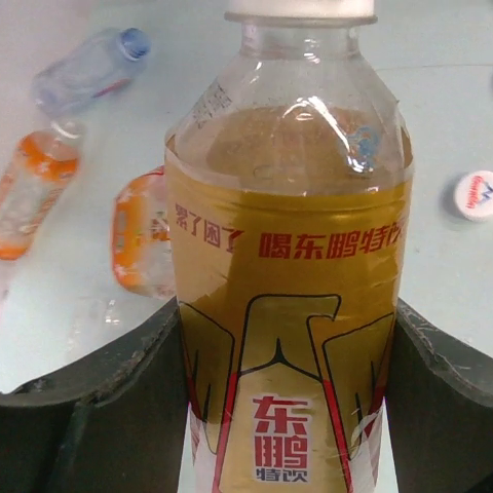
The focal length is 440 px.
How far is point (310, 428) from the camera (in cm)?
11.2
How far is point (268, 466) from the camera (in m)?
0.120
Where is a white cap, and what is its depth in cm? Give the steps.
Pixel: (483, 197)
Endpoints: (470, 173), (492, 217)
Size in pixels = √((492 - 470)² + (217 - 173)²) = 49 px
Actual size ≈ 3.2 cm
Distance from the camera = focal length · actual size / size in pixels = 440 · 3.2 / 49 = 28.7 cm
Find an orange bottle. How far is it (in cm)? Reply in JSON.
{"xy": [41, 169], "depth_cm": 51.2}
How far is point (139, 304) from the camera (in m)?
0.412
